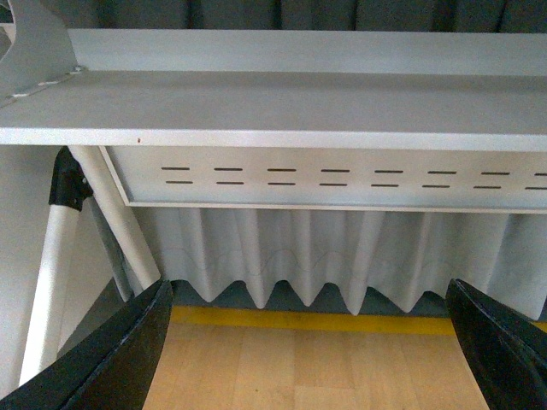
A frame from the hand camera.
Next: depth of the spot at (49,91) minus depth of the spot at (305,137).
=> by 3in
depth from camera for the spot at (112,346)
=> Estimated at 3in.
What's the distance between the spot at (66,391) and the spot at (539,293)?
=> Best guess: 33in.
